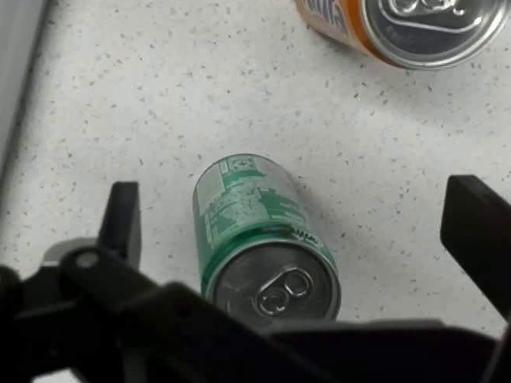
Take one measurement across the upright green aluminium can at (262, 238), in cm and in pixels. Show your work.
Real size ≈ 5.2 cm
Opposite edges: (196, 249), (315, 231)
Size in the image = √((315 − 196)² + (249 − 231)²) = 120 px
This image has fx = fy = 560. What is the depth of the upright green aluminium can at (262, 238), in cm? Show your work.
Depth = focal length × real size / size in the image = 560 × 5.2 / 120 = 24.3 cm
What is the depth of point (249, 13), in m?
0.292
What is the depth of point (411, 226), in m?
0.333
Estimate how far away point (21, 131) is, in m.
0.306
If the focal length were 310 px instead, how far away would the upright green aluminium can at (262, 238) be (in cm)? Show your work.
Depth = focal length × real size / size in the image = 310 × 5.2 / 120 = 13.4 cm
